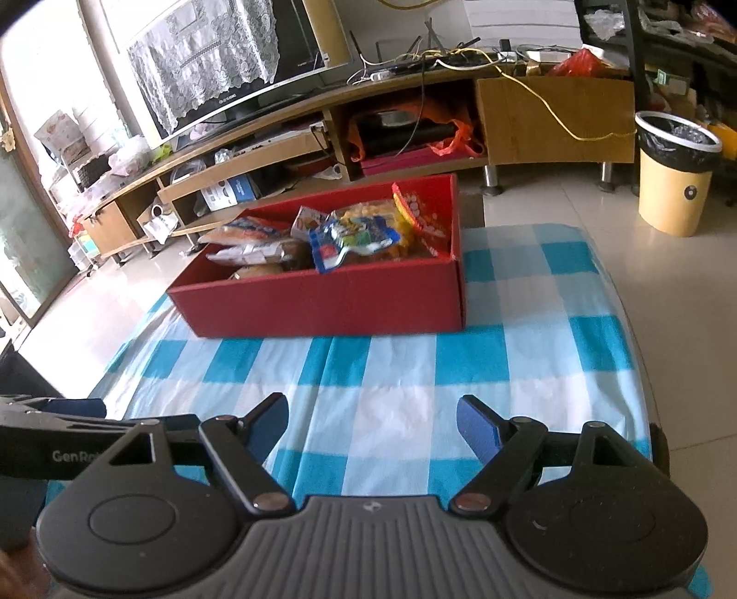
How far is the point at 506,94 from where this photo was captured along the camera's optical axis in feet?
2.13

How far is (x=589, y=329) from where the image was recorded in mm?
239

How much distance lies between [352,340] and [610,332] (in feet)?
0.72

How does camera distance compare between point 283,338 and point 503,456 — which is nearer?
point 503,456

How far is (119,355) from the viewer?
371 mm

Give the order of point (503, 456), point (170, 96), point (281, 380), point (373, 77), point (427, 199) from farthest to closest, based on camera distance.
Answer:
1. point (170, 96)
2. point (373, 77)
3. point (427, 199)
4. point (281, 380)
5. point (503, 456)

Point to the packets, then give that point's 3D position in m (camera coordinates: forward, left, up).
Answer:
[349, 235], at (0.270, 0.017, 0.068)

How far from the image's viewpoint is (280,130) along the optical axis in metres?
0.88

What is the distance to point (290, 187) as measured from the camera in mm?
1066

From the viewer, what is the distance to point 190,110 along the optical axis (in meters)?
0.98

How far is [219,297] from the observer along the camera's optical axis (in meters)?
0.29

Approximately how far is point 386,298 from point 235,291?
0.440 feet

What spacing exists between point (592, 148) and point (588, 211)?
0.18 m

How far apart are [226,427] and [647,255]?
90.2cm

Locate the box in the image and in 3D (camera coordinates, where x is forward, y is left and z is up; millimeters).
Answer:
[332,295], at (269, 30, 20)

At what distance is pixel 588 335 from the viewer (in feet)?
0.77

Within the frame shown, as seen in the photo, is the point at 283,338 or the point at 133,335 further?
the point at 133,335

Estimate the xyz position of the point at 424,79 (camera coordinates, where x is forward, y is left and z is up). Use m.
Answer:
(0.703, -0.135, 0.604)

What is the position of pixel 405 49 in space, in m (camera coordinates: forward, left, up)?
(0.912, -0.118, 0.934)
